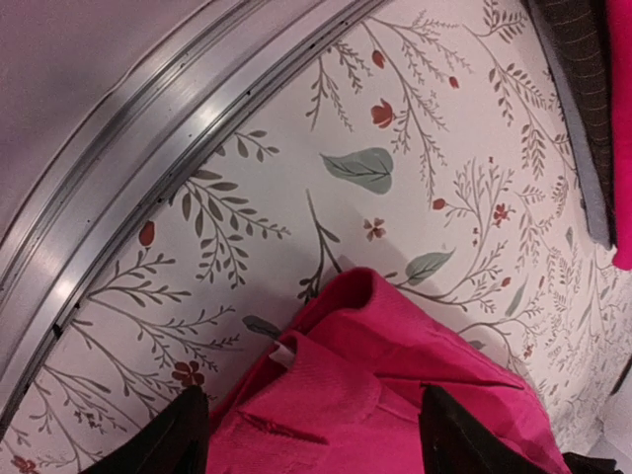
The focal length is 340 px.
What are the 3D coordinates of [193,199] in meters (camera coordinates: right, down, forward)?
(-0.043, -0.012, 0.115)

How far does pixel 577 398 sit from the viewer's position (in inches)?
13.20

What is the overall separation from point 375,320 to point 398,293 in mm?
14

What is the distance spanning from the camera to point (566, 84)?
162 mm

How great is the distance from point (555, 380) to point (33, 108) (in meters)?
0.478

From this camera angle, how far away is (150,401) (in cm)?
12.4

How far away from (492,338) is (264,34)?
0.224 m

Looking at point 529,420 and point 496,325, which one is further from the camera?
point 529,420

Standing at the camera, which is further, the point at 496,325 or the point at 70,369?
the point at 496,325

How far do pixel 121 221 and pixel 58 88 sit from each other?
3.11 inches

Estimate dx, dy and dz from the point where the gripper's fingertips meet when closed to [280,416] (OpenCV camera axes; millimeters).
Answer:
(-12, 13, 14)

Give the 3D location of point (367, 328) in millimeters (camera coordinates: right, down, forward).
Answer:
(22, 39, 131)

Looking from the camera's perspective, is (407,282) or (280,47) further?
(407,282)

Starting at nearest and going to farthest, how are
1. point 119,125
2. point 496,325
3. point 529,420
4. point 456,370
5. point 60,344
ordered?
point 60,344 < point 119,125 < point 456,370 < point 496,325 < point 529,420

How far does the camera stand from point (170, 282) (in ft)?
0.389

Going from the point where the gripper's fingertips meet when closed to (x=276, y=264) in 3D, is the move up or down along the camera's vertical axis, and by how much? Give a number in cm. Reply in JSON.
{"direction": "up", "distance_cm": 3.9}

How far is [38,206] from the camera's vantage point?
124 millimetres

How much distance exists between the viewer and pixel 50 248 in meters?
0.125

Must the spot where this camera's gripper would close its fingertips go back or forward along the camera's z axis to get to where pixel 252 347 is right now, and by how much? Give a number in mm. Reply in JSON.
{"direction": "forward", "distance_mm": 42}

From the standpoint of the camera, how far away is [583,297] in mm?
252

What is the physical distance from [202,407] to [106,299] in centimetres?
5.7

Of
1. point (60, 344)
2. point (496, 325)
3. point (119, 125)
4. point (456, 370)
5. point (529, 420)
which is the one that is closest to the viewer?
point (60, 344)

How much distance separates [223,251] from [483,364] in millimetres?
160

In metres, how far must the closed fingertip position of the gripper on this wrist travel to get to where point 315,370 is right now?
0.014

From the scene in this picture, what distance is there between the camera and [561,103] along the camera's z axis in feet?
0.586

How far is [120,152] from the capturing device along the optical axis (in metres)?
0.134

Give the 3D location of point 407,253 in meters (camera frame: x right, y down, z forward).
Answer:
(0.044, 0.010, 0.155)
